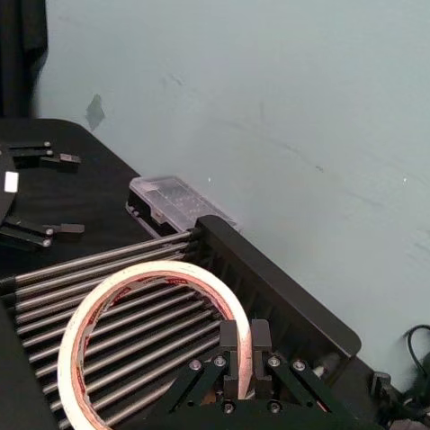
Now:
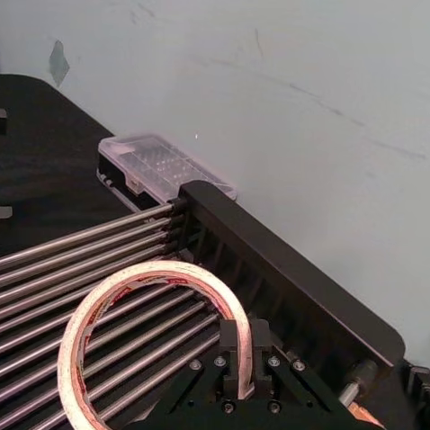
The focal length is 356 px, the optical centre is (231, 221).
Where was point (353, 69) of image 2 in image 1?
[332, 138]
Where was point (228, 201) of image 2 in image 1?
[234, 232]
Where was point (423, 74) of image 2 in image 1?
[380, 145]
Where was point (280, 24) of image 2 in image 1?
[279, 101]
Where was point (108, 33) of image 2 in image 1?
[142, 93]
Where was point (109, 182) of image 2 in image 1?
[136, 213]
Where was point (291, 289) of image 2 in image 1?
[279, 299]
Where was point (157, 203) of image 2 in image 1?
[176, 231]
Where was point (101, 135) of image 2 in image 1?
[130, 174]
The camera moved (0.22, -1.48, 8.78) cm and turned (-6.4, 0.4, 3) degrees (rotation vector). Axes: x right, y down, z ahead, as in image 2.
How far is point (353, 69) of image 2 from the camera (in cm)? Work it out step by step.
In image 1: (332, 138)
Lens distortion: small
With the camera's turn undone = (332, 138) rotated by (6.4, -0.4, -3) degrees = (327, 90)
Shift in x = 327 - 353 = -26 px
Pixels from centre = 327 - 231 = 96 px
Depth = (focal length · move right - pixels from centre · move ahead) / shift = (356 · 0.22 - 96 · 8.78) / (-26) = (78.32 - 842.88) / (-26) = -764.56 / (-26) = 29.4 cm
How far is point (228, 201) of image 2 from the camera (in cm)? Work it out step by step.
In image 1: (234, 232)
Lens distortion: small
With the camera's turn undone = (234, 232) rotated by (6.4, -0.4, -3) degrees = (231, 192)
Shift in y = 192 - 201 = -9 px, too small to triangulate
Depth by eye ≈ 31.6 cm
